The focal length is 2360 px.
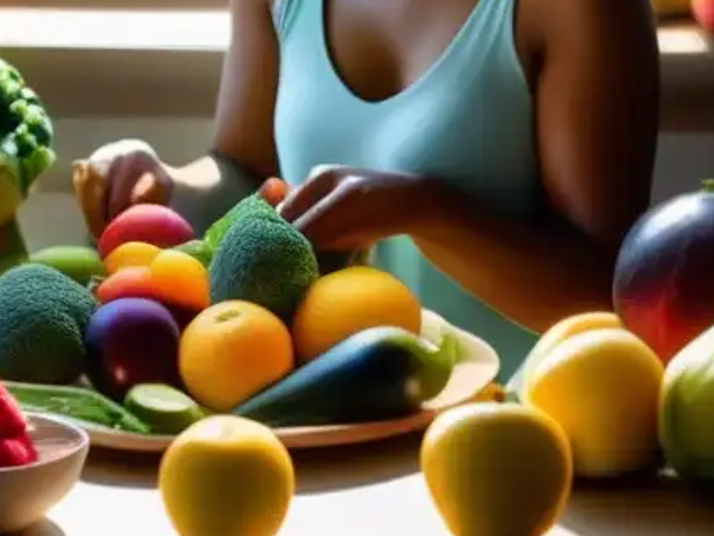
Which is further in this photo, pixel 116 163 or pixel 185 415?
pixel 116 163

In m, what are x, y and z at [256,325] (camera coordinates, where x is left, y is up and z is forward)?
(0.06, -0.04, 1.46)

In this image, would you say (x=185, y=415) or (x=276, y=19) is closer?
(x=185, y=415)

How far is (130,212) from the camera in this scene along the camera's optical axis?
68.1 inches

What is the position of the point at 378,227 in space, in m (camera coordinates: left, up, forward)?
(-0.02, 0.03, 1.67)

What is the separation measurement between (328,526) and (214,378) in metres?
0.15

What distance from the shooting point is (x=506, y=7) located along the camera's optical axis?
76.6 inches

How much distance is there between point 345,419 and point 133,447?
0.43 ft

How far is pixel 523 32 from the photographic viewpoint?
1.95 m

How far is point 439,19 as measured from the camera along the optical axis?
1999mm

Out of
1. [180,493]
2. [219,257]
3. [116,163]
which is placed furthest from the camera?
[116,163]

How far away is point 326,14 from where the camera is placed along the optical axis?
6.89 feet

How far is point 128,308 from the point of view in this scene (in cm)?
149

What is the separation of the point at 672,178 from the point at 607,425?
154 centimetres

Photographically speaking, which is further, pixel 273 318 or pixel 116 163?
pixel 116 163

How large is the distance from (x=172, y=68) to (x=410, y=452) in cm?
129

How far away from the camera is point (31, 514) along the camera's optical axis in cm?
131

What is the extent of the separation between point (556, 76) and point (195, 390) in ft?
1.87

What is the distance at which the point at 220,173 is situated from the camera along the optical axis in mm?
2072

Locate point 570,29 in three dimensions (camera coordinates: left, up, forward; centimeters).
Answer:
(-17, 19, 191)

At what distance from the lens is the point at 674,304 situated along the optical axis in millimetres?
1486

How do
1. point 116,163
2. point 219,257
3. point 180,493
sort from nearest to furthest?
point 180,493 < point 219,257 < point 116,163

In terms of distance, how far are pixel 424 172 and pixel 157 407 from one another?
1.98 feet
